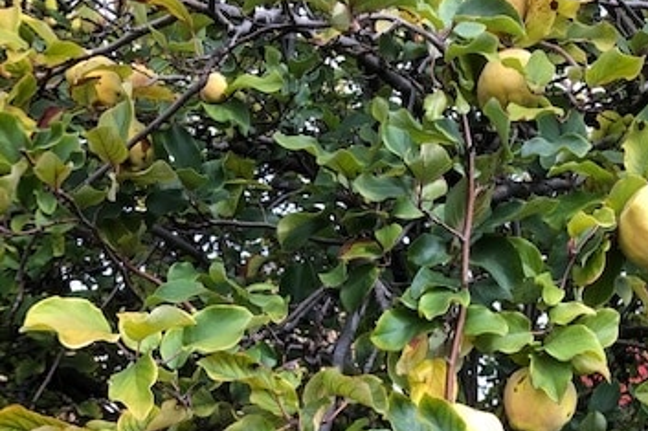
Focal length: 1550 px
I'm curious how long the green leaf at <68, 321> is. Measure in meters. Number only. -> 0.08
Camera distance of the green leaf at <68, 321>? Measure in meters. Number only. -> 1.31
